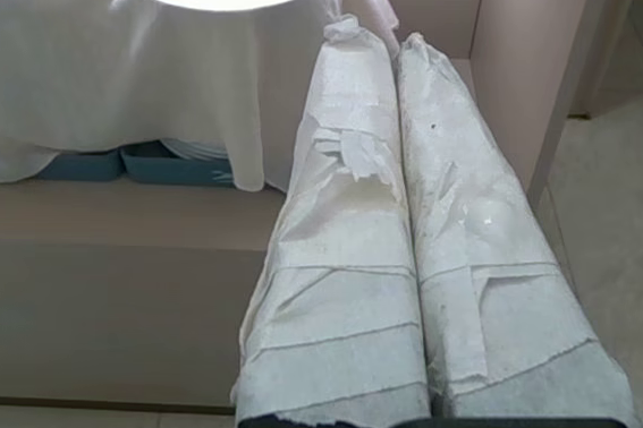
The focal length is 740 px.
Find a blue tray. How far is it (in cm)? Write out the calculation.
Pixel: (95, 168)
Edge pixels: (42, 170), (123, 164)
Size in the image = √((123 − 42)² + (170 − 164)²) = 81 px
Real size ≈ 9.5 cm
Depth = focal length × real size / size in the image = 740 × 9.5 / 81 = 86.8 cm
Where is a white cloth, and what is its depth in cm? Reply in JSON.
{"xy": [76, 32], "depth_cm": 75.5}
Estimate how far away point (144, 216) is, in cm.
84.1
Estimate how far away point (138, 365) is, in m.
0.993
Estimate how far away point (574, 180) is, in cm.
142.2
